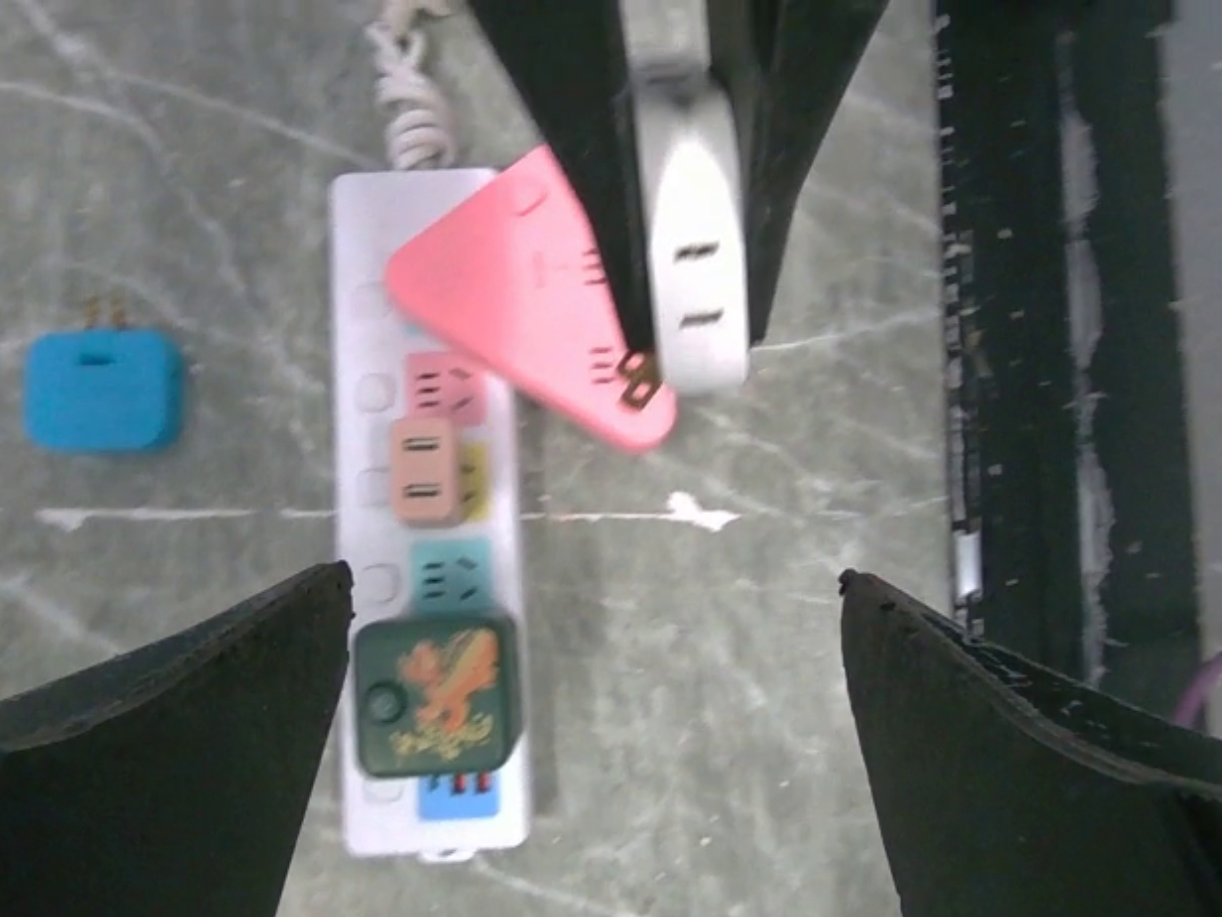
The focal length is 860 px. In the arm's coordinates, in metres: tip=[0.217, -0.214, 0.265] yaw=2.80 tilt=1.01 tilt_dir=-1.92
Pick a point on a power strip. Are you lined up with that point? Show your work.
Power strip: at (435, 818)
Going straight down, the gripper lands at: (613, 585)
Gap right in the picture ≈ -0.074 m
Gap up in the picture ≈ -0.099 m
Picture right, in the arm's axes = (cos(yaw), sin(yaw)) = (cos(2.80), sin(2.80)) = (-0.942, 0.335)
Picture up, in the arm's axes = (-sin(yaw), cos(yaw)) = (-0.335, -0.942)
Move = gap right · picture right + gap up · picture up = -0.074 · (-0.942, 0.335) + (-0.099) · (-0.335, -0.942) = (0.103, 0.068) m
Goal = tip + move = (0.217, -0.214) + (0.103, 0.068) = (0.320, -0.146) m
Length of the move = √(0.103² + 0.068²) = 0.123 m
Lined up (within 0.02 m)? 0.123 ≥ 0.02, so no
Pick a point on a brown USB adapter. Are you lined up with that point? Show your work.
Brown USB adapter: at (423, 435)
Going straight down, the gripper lands at: (613, 585)
Gap right in the picture ≈ -0.073 m
Gap up in the picture ≈ 0.057 m
Picture right, in the arm's axes = (cos(yaw), sin(yaw)) = (cos(2.80), sin(2.80)) = (-0.942, 0.335)
Picture up, in the arm's axes = (-sin(yaw), cos(yaw)) = (-0.335, -0.942)
Move = gap right · picture right + gap up · picture up = -0.073 · (-0.942, 0.335) + 0.057 · (-0.335, -0.942) = (0.050, -0.078) m
Goal = tip + move = (0.217, -0.214) + (0.050, -0.078) = (0.267, -0.292) m
Length of the move = √(0.050² + (-0.078)²) = 0.093 m
Lined up (within 0.02 m)? 0.093 ≥ 0.02, so no
